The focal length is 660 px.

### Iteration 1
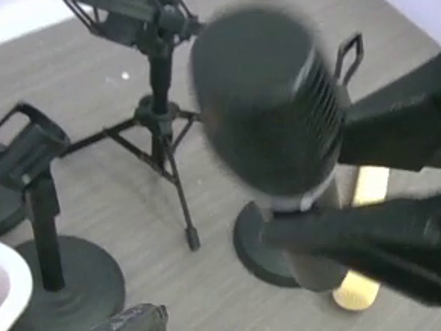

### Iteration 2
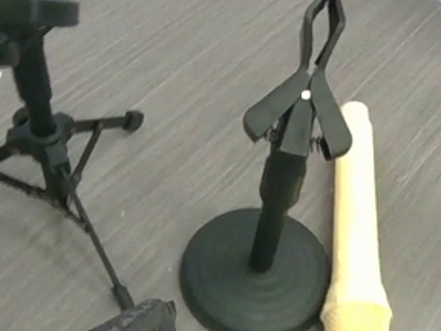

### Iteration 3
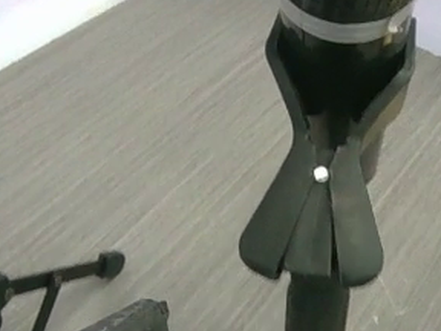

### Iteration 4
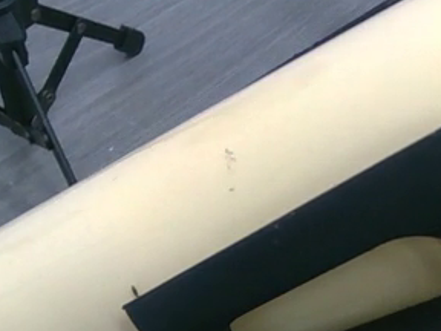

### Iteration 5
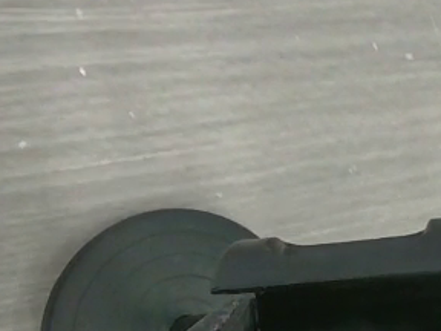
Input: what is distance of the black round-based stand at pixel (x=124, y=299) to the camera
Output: Somewhere near 0.301 metres.
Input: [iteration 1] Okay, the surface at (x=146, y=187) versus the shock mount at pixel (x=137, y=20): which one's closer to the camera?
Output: Going with the shock mount at pixel (x=137, y=20).
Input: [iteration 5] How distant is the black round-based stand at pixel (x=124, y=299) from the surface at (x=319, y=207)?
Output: It comes to 0.106 metres.
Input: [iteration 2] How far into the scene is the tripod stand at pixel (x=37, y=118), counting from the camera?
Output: The depth is 0.429 metres.
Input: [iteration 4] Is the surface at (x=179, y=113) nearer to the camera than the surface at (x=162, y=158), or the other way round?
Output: That would be the surface at (x=162, y=158).
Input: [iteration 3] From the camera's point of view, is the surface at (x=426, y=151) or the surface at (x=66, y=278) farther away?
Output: It's the surface at (x=426, y=151).
